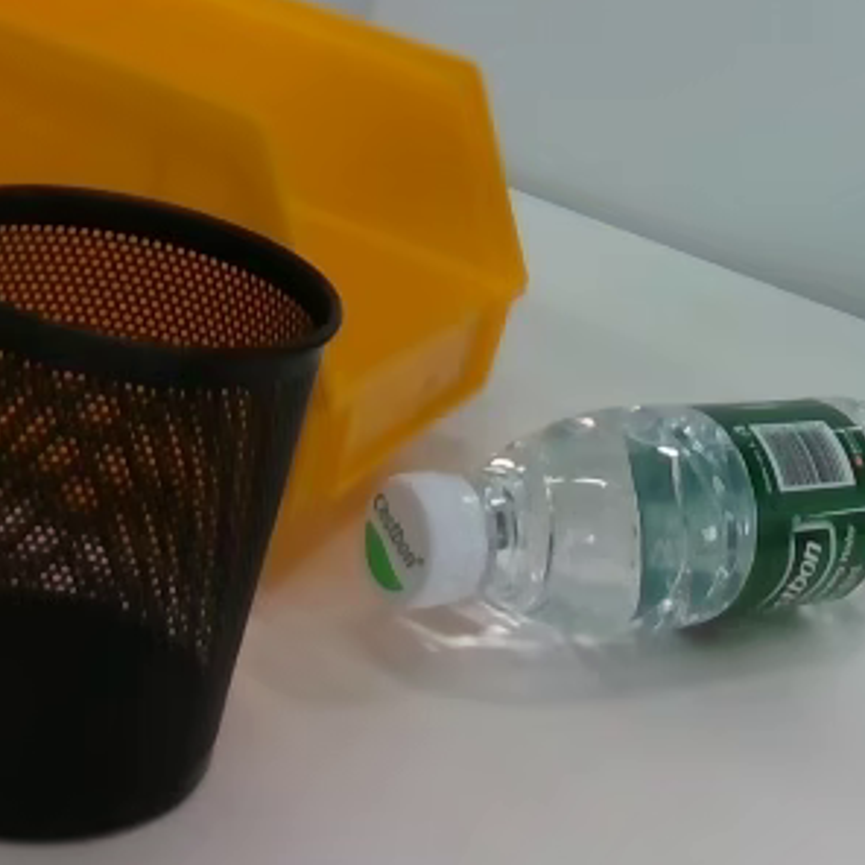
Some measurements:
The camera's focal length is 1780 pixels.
Question: Which is smaller in the real world: the cap at <428, 536> or the bottle?
Answer: cap

Question: In the frame, is the cap at <428, 536> to the right or to the left of the bottle?
Answer: left

